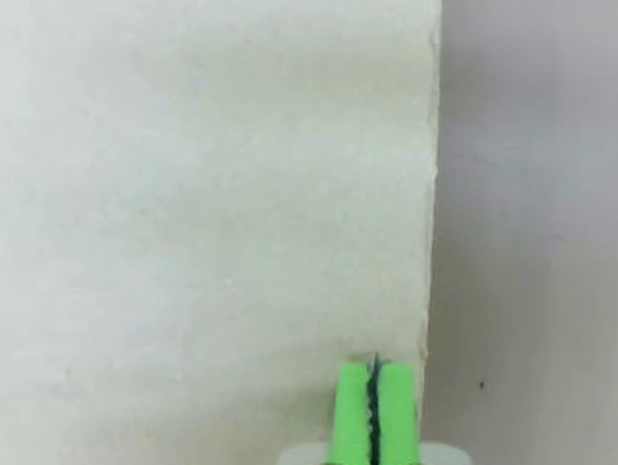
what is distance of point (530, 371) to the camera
It's 9.6 in away.
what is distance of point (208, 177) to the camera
It's 5.3 in away.
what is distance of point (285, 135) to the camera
It's 5.2 in away.
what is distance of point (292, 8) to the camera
It's 5.1 in away.
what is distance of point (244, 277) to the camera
It's 5.4 in away.
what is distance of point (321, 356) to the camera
It's 5.5 in away.
